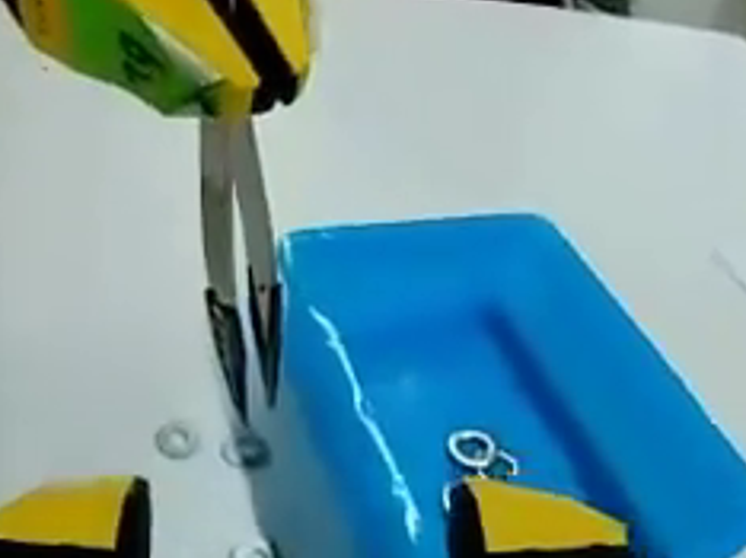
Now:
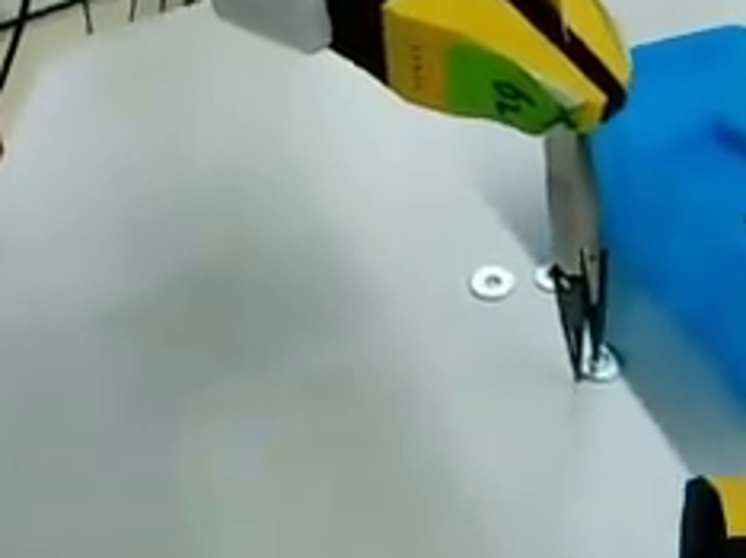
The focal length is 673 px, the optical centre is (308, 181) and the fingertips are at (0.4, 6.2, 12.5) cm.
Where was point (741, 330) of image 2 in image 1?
out of view
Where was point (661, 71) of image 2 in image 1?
[438, 247]
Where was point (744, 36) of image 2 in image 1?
[539, 227]
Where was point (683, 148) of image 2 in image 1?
[444, 326]
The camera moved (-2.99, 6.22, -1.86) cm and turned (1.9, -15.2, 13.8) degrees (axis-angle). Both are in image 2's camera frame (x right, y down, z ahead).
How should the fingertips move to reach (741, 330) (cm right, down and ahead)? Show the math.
Same point in image 1: out of view, so can't triangulate
Depth ≈ 16.0 cm
Right of the camera ≈ 12.4 cm
Down from the camera ≈ 4.2 cm
From the fingertips = (right, down, depth) - fingertips = (12.4, 4.2, 16.0) - (0.4, 6.2, 12.5) = (12.0, -2.0, 3.5) cm
Between the fingers? no
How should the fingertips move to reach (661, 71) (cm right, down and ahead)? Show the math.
Same point in image 1: (438, 247)
Lens distortion: too large to triangulate
Depth ≈ 26.0 cm
Right of the camera ≈ 15.3 cm
Down from the camera ≈ -4.8 cm
From the fingertips = (right, down, depth) - fingertips = (15.3, -4.8, 26.0) - (0.4, 6.2, 12.5) = (14.9, -11.0, 13.5) cm
Between the fingers? no
